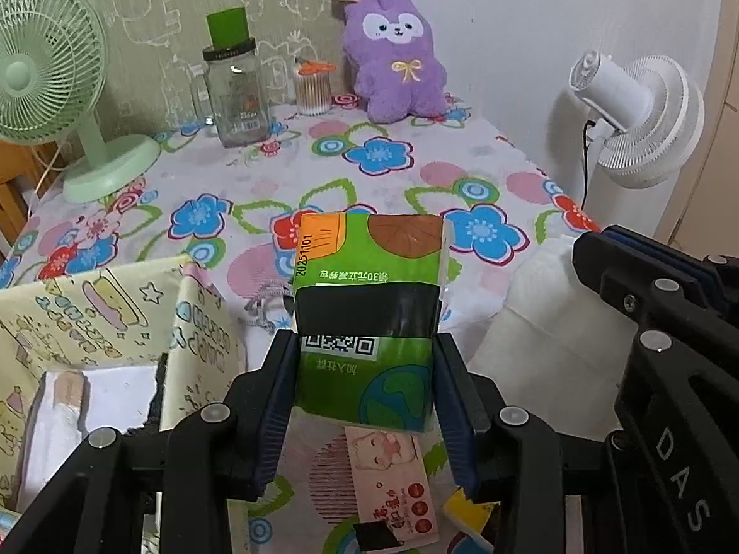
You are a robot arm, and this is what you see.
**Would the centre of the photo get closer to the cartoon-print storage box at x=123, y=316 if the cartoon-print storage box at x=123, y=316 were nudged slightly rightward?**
yes

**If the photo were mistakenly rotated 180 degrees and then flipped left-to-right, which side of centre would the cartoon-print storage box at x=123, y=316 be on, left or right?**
left

